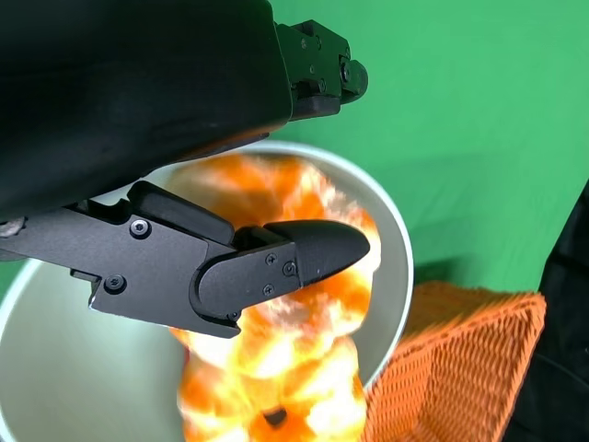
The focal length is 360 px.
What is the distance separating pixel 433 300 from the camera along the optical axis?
33.1cm

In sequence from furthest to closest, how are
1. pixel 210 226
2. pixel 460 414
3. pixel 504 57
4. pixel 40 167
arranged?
pixel 460 414
pixel 504 57
pixel 210 226
pixel 40 167

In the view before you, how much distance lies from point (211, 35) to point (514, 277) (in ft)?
1.57

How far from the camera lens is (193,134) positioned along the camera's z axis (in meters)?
0.08

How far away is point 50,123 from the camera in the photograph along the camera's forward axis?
0.204 ft

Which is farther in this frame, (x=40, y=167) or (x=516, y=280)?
(x=516, y=280)

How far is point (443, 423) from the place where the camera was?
1.440 feet

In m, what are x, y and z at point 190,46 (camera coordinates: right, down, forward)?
(-0.024, -0.039, 0.079)

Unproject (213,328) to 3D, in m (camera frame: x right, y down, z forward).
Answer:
(-0.028, 0.034, 0.115)

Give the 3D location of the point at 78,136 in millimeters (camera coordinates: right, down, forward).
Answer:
(-40, -15, 65)

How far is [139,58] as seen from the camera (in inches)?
2.79

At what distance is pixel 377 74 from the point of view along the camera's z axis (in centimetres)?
25.9

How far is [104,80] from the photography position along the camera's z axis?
0.218ft

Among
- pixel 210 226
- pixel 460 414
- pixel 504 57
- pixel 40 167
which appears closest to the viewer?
pixel 40 167

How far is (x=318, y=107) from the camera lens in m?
0.14

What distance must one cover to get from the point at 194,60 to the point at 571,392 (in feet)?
3.40

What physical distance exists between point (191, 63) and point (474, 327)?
0.30m

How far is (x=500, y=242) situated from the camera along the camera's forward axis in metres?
0.41

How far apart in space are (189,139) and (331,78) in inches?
3.23

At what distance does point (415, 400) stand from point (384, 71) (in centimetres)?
38.3

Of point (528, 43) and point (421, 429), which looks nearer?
point (528, 43)

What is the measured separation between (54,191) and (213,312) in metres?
0.06
